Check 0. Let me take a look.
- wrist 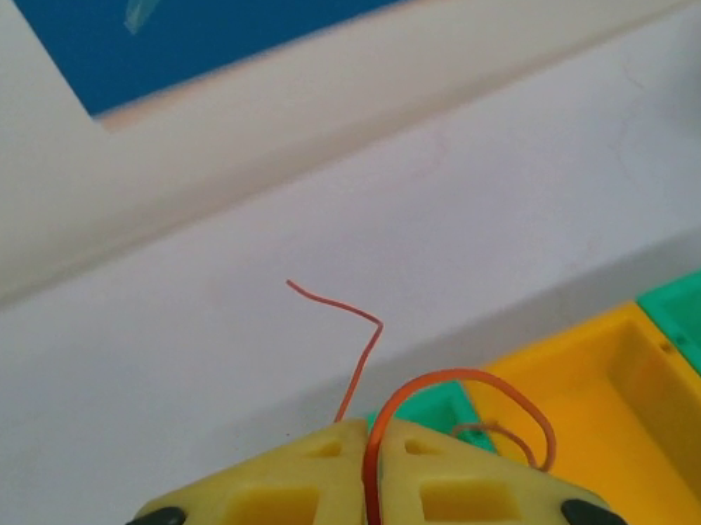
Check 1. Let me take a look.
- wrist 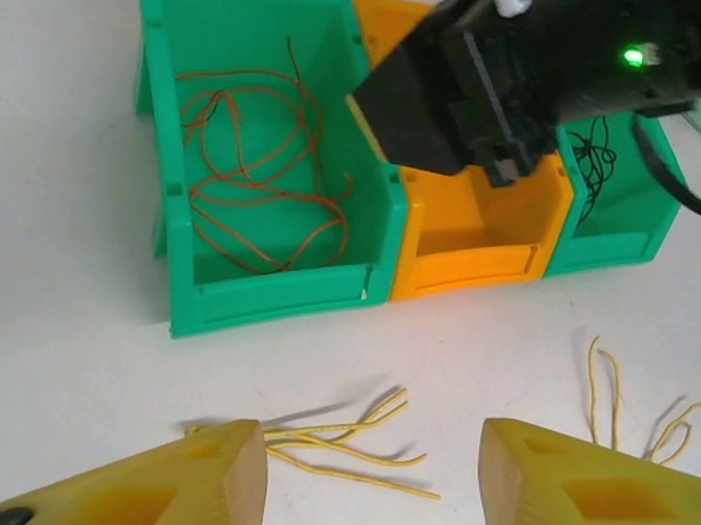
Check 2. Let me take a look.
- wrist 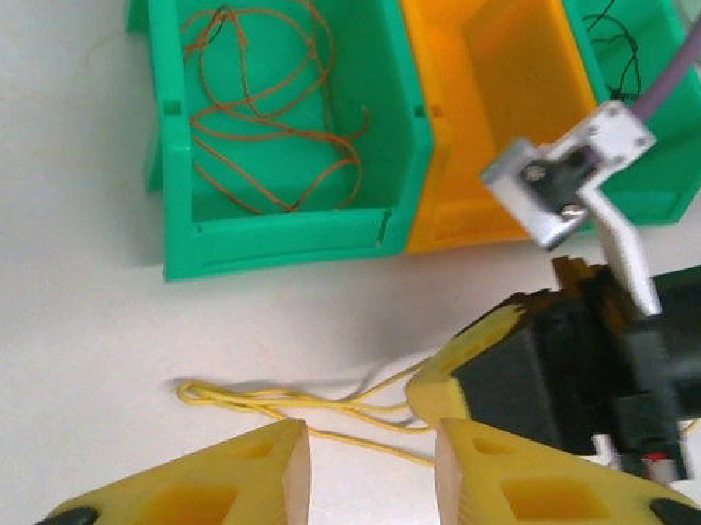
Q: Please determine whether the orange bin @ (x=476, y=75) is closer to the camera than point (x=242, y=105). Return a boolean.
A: false
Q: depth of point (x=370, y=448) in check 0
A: Roughly 3.2 inches.
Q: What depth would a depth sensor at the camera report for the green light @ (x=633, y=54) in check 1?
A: I'd estimate 6.5 inches.
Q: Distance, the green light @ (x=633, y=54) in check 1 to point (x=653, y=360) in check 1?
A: About 13.5 inches, straight-line.
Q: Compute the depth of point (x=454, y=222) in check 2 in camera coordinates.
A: Roughly 11.6 inches from the viewpoint.
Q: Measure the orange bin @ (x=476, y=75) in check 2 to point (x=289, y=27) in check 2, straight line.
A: They're about 5.5 inches apart.
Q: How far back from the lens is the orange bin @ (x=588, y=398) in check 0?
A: It's about 14.9 inches away.
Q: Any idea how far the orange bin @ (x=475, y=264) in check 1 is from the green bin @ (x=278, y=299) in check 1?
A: Somewhere around 5.0 inches.
